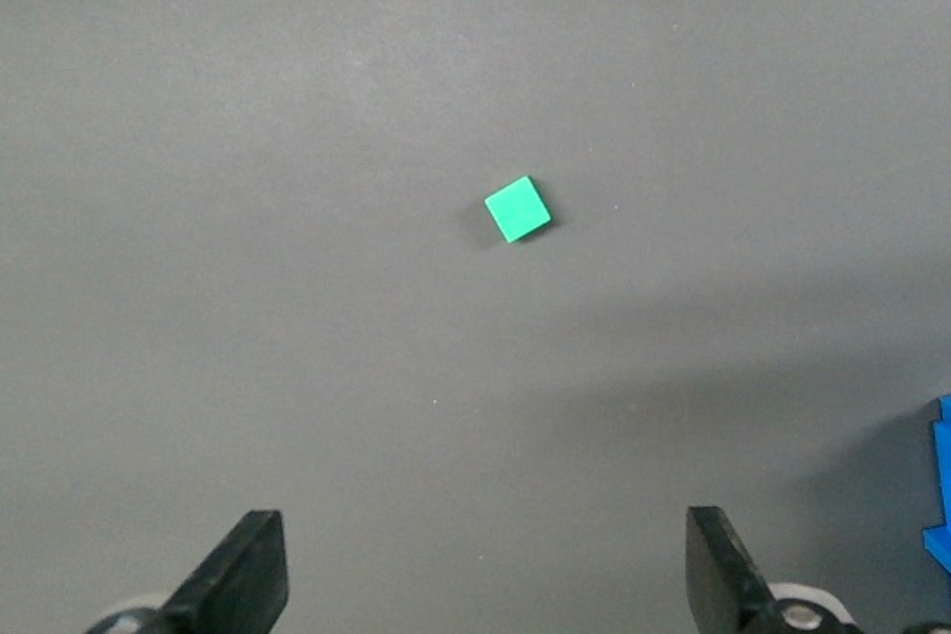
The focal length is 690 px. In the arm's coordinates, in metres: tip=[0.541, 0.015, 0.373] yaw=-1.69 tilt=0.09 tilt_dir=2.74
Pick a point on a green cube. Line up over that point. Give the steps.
Green cube: at (519, 211)
Going straight down, the gripper lands at: (530, 290)
Offset right in the picture ≈ -0.005 m
Offset up in the picture ≈ 0.062 m
Picture right, in the arm's axes = (cos(yaw), sin(yaw)) = (cos(-1.69), sin(-1.69)) = (-0.119, -0.993)
Picture up, in the arm's axes = (-sin(yaw), cos(yaw)) = (0.993, -0.119)
Move = offset right * picture right + offset up * picture up = -0.005 * (-0.119, -0.993) + 0.062 * (0.993, -0.119) = (0.062, -0.002) m
New position = tip + move = (0.541, 0.015) + (0.062, -0.002) = (0.603, 0.013) m
Length of the move = sqrt(0.062^2 + (-0.002)^2) = 0.062 m
Lined up before the move (within 0.02 m)? 0.062 >= 0.02, so no
